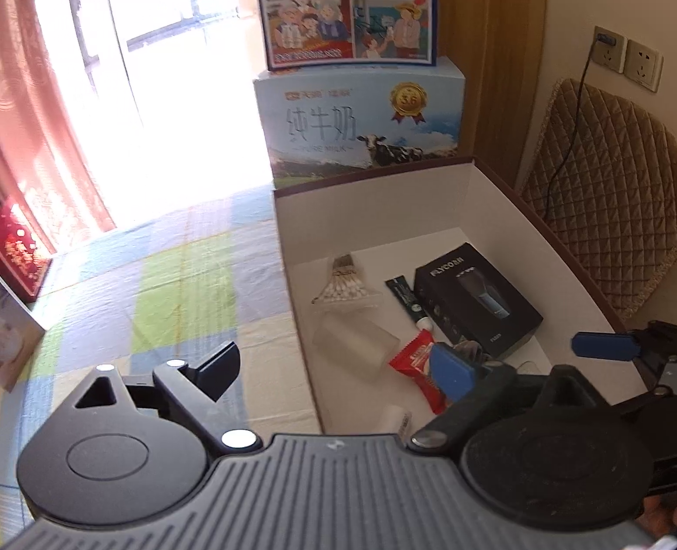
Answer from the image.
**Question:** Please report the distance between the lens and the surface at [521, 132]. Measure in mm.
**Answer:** 671

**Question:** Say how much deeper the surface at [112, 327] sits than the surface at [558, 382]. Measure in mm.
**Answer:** 280

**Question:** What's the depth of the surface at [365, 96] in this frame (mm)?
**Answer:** 359

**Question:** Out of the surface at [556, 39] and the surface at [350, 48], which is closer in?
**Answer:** surface at [350, 48]

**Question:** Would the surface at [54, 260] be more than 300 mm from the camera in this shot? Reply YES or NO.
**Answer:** YES

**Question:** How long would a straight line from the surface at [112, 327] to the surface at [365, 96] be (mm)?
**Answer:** 445

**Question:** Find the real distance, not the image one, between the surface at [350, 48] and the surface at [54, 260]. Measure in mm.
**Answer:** 631

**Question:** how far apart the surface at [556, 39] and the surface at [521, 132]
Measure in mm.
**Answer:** 272

